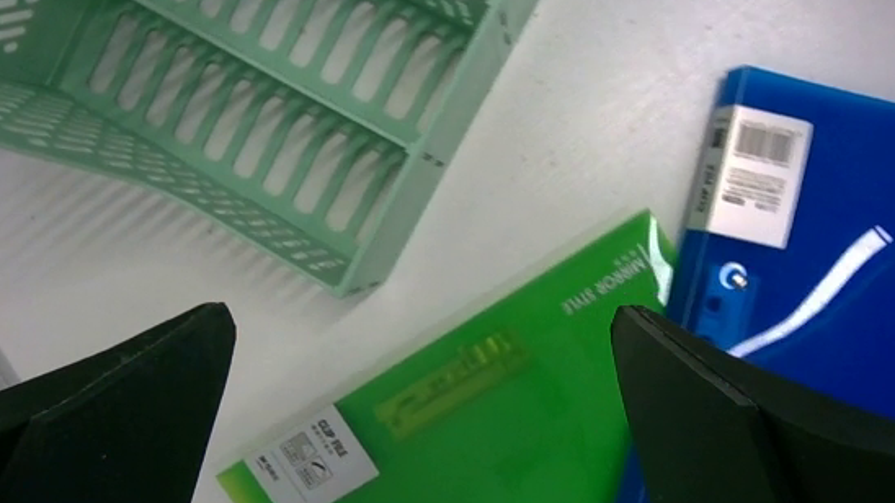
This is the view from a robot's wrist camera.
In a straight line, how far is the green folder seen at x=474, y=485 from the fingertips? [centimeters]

~26.6cm.

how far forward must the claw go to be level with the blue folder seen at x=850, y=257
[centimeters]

~12.9cm.

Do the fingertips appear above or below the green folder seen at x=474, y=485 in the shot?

Above.

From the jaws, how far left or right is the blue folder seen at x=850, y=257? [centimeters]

Right 22.3cm.

